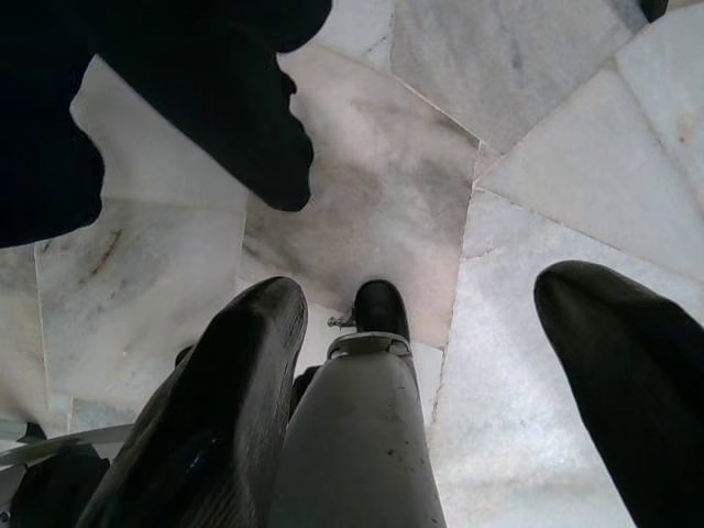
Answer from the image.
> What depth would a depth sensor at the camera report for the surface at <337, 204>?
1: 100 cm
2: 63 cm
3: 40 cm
2
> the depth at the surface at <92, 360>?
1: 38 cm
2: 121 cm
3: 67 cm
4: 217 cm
3
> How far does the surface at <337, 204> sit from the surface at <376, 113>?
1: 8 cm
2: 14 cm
2
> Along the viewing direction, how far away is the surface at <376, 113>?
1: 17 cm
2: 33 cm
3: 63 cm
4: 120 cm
3
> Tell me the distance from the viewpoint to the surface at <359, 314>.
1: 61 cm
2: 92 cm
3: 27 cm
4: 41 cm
1
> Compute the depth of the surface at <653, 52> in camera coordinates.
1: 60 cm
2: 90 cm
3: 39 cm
1
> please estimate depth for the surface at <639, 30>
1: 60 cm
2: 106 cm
1
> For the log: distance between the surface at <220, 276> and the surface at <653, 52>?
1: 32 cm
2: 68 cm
2
